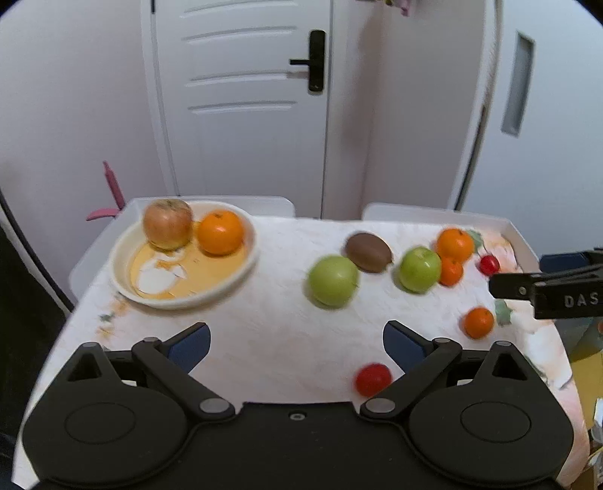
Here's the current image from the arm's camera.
> Ranking the objects by how close they appear to the image's bottom edge, closest first, does the small red fruit at pixel (x=373, y=378) rank above the apple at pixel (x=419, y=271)?
Yes.
> Reading the scene left to right like a line of text, which comes first, the apple or the orange at pixel (x=221, y=232)?
The orange.
> Along the camera's left-right direction, which way would the apple have to move to get farther from the orange at pixel (x=221, y=232): right or left?
Right.
> Suppose a cable pulls the orange at pixel (x=221, y=232) and the small red fruit at pixel (x=373, y=378) toward the lens at the same speed. Does the orange at pixel (x=221, y=232) arrive first?
No.
